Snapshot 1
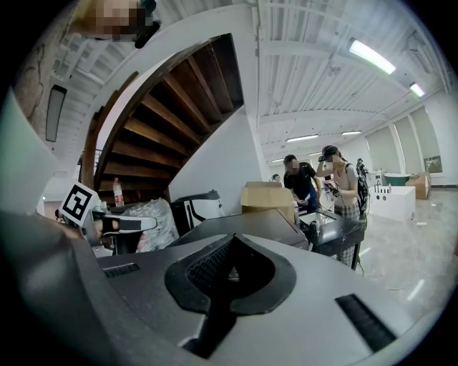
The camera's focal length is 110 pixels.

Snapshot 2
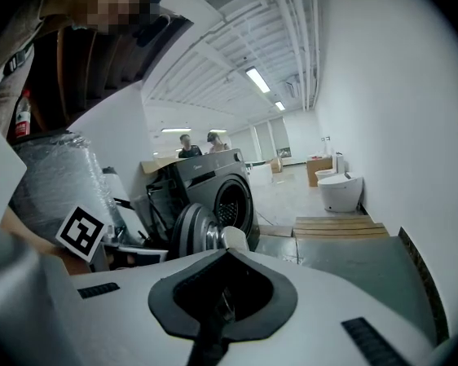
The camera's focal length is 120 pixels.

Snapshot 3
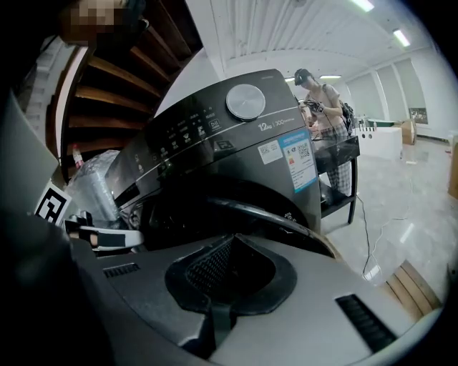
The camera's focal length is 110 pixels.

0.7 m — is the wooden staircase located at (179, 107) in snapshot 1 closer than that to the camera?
No
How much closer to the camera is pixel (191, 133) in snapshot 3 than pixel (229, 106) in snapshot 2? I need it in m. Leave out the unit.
3.62
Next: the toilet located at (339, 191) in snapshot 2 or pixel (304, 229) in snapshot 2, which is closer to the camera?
pixel (304, 229) in snapshot 2
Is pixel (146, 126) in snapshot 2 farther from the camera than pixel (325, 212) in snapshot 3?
Yes
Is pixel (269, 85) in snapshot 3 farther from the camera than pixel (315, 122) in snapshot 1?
No
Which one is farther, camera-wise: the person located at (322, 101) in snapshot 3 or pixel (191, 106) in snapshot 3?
person located at (322, 101) in snapshot 3
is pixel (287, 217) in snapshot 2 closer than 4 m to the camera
Yes
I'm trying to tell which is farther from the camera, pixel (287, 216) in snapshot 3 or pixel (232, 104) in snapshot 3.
pixel (287, 216) in snapshot 3
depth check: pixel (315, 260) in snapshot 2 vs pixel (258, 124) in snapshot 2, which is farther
pixel (258, 124) in snapshot 2
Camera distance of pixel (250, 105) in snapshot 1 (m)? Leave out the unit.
1.53
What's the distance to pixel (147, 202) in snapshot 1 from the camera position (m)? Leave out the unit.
0.64
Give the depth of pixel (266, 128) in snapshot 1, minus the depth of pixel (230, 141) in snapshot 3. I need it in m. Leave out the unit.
2.61
